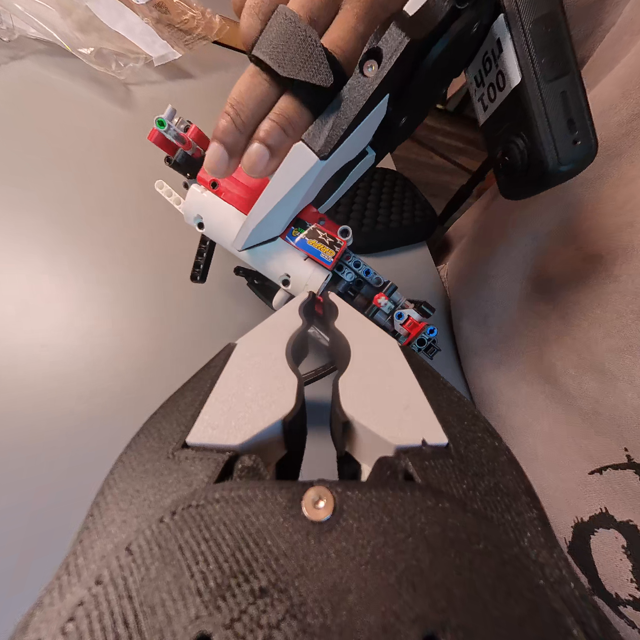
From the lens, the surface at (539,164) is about 12.9 cm away.
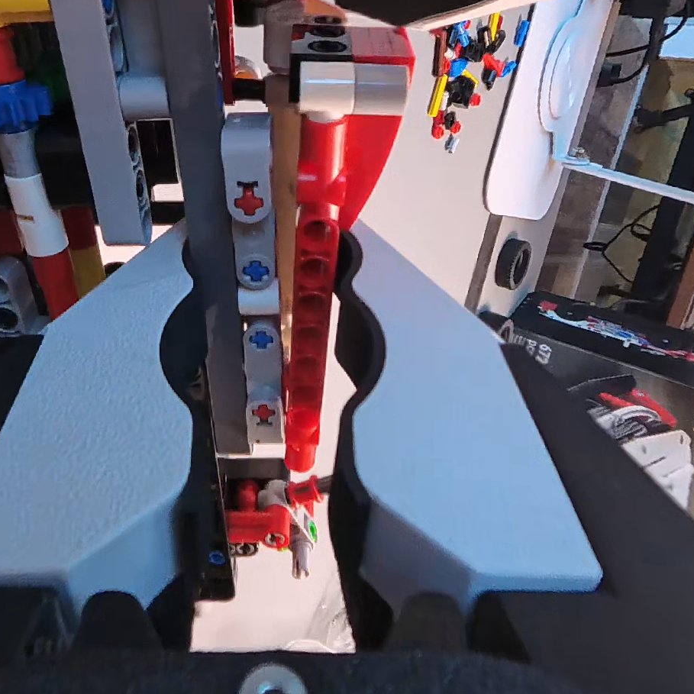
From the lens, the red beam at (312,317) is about 11.7 cm away.
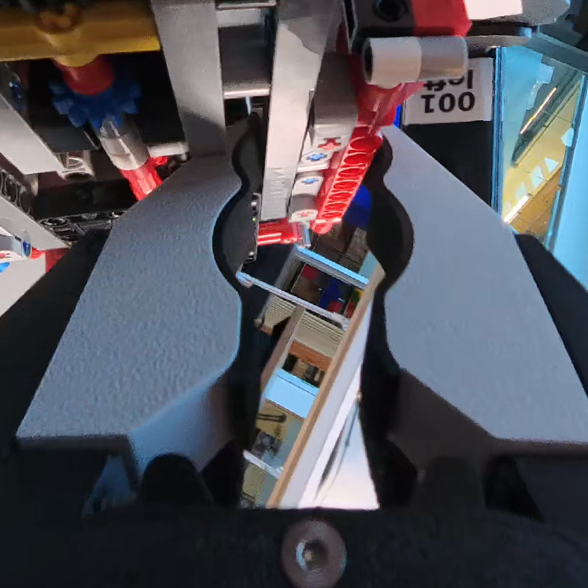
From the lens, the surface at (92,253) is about 9.1 cm away.
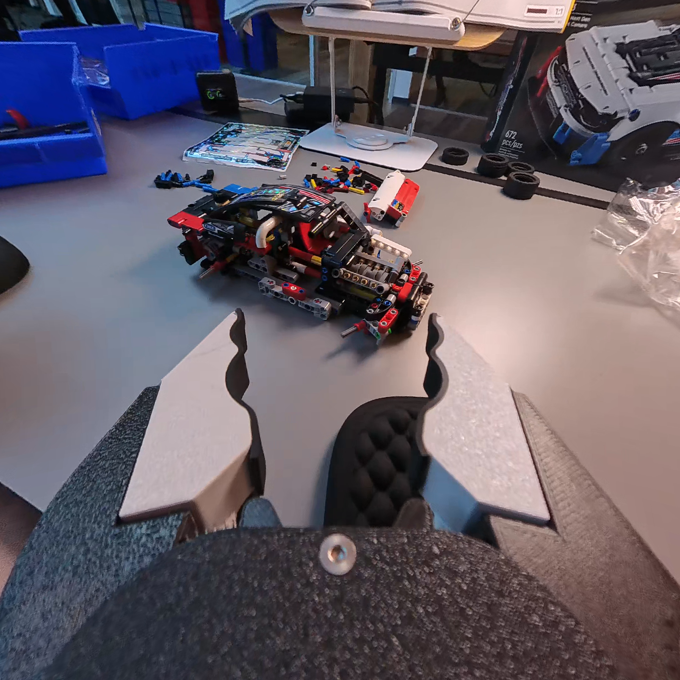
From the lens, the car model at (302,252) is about 28.0 cm away.
